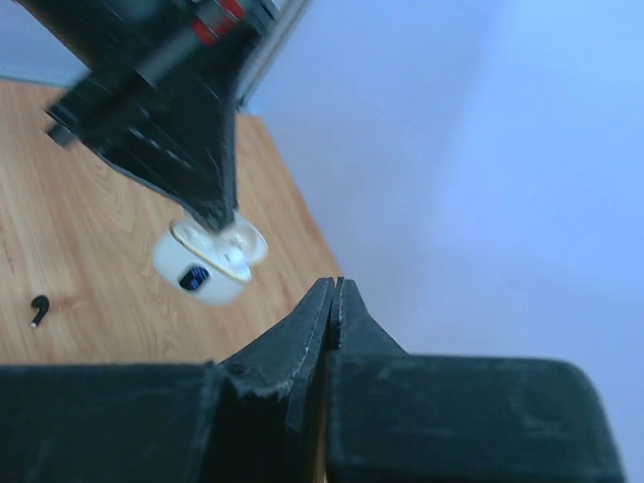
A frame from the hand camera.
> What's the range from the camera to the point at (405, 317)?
About 26.5 in from the camera.
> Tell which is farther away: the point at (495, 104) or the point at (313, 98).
The point at (313, 98) sits farther back.
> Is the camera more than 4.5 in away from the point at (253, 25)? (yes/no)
Yes.
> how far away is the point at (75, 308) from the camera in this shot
The depth is 18.5 in.
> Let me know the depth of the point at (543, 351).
Approximately 21.0 in.
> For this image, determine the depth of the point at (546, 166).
20.2 in, roughly.
